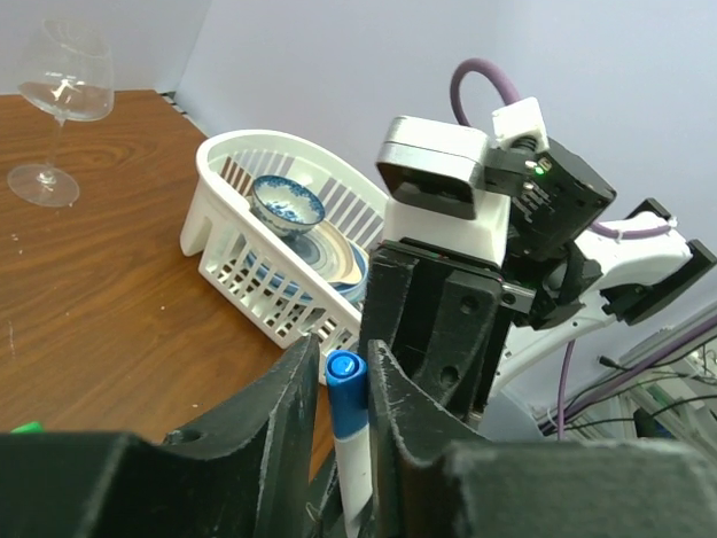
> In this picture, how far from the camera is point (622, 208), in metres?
Estimated at 0.699 metres.
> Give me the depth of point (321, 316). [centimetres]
I'd estimate 55.8 centimetres.
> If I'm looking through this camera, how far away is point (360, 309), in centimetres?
70.2 centimetres from the camera.
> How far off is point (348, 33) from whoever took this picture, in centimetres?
78.0 centimetres, roughly.
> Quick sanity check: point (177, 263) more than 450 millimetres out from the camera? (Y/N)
Y.
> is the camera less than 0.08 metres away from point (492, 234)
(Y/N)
N.
